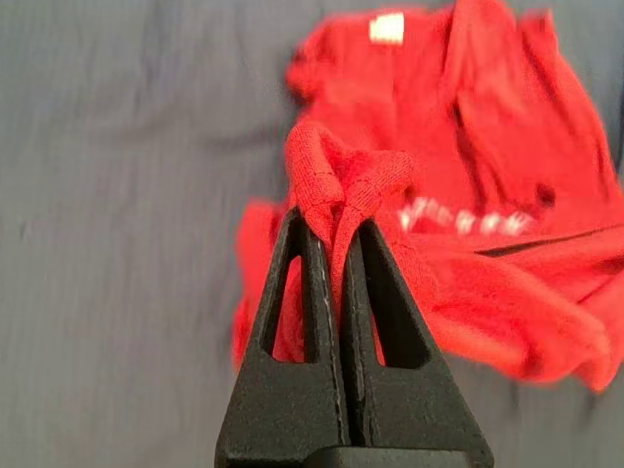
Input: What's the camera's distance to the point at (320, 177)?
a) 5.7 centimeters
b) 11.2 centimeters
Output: b
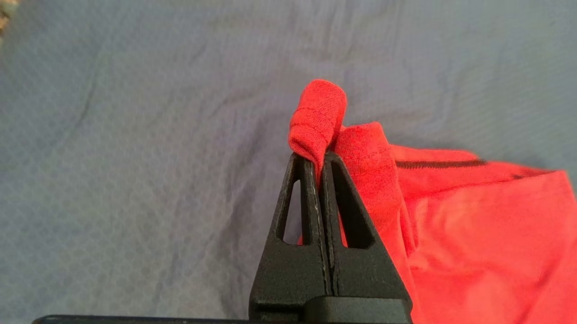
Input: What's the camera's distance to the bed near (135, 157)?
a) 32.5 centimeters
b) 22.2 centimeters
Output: b
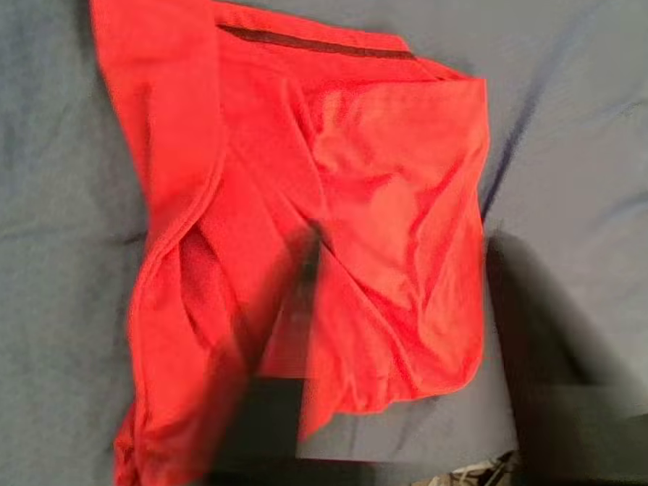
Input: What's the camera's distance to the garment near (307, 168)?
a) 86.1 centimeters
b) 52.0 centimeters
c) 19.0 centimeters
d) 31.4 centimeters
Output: d
